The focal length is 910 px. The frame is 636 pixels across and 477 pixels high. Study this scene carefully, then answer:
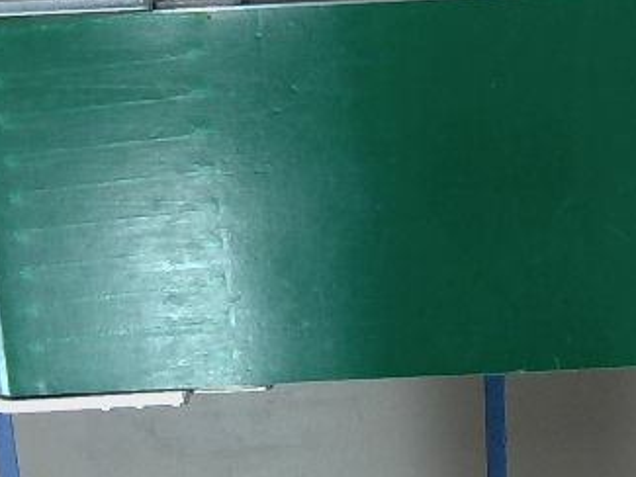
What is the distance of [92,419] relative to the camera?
454mm

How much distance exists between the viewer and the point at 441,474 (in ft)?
1.465

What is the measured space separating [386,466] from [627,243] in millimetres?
173

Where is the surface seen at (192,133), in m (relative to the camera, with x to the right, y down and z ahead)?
(-0.048, -0.040, 0.355)

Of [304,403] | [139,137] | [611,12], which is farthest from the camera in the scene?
[304,403]

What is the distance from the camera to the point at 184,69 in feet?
1.152

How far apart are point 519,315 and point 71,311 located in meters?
0.178

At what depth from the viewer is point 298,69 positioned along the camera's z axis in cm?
34.8

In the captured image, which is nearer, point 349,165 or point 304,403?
point 349,165

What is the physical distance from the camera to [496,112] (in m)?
0.345

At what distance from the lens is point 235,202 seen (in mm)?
358

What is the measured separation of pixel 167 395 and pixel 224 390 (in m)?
0.023

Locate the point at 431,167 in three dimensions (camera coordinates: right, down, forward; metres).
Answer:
(0.044, -0.028, 0.350)

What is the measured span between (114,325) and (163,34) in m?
0.116

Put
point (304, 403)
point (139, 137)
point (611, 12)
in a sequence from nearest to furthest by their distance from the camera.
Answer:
point (611, 12) → point (139, 137) → point (304, 403)

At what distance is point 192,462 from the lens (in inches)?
17.89

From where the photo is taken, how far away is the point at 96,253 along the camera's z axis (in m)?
0.365

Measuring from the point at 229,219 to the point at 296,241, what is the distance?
27mm

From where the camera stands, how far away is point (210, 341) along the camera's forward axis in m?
0.367

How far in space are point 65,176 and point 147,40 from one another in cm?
6.2

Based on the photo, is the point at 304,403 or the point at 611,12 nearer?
the point at 611,12

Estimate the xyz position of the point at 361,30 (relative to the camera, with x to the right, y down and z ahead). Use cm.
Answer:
(1.6, -7.9, 34.3)
